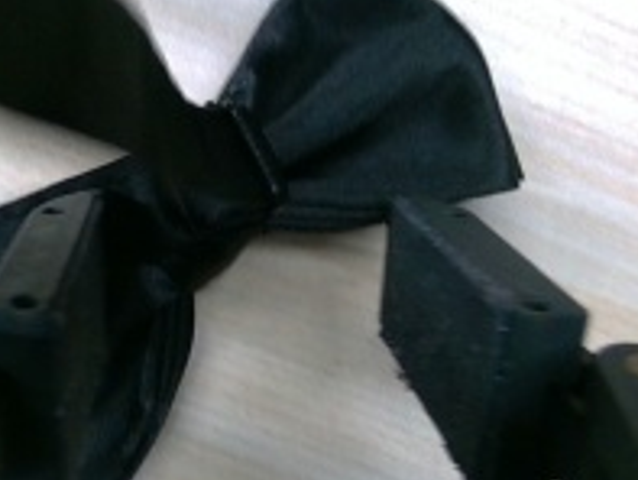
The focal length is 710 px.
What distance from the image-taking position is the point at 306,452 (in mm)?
131

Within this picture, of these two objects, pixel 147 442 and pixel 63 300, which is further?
pixel 147 442

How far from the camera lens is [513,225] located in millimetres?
131

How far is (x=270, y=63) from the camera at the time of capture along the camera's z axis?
10.0 cm

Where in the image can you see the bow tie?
[357, 92]

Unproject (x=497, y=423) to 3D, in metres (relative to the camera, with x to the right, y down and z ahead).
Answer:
(0.017, 0.018, 0.077)

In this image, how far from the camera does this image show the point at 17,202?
114mm

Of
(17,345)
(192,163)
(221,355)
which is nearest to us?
(17,345)

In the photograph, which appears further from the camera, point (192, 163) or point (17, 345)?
point (192, 163)

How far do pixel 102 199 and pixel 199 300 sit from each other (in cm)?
2.6

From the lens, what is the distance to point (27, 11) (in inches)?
4.01

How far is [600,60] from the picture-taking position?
5.19 inches

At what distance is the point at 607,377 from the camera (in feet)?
0.24

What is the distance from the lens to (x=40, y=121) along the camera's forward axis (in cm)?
11.5

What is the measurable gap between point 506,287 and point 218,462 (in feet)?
0.24

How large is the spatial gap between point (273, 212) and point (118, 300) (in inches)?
1.06

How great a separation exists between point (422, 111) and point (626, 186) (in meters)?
0.05

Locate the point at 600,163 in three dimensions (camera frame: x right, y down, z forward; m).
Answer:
(0.048, -0.014, 0.133)
